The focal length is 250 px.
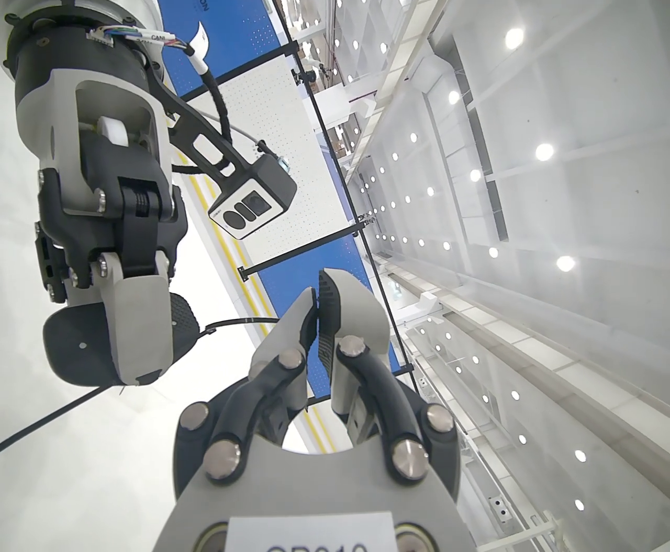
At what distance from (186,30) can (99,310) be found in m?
2.110

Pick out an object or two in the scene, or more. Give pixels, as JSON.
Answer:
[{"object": "strap", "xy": [241, 322]}]

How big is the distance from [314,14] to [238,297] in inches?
259.23

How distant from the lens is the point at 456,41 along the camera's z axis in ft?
11.789

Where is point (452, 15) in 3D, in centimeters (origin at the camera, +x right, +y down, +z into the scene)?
(188.2, -384.9, 346.0)

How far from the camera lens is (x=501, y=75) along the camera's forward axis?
3.211m

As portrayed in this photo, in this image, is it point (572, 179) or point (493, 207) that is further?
point (493, 207)

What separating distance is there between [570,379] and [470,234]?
2808 millimetres

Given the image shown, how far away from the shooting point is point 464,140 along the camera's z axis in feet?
13.764

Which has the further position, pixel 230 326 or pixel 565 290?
pixel 565 290

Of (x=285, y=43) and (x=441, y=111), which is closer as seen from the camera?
(x=285, y=43)

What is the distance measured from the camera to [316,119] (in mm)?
1494

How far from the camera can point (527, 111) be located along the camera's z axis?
122.33 inches

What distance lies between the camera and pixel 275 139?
144.1 centimetres

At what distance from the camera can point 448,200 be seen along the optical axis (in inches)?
202.73

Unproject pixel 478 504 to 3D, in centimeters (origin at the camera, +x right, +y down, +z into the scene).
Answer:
(305.9, 457.3, 486.0)

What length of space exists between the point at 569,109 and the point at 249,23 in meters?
3.474

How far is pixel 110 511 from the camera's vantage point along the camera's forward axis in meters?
0.212
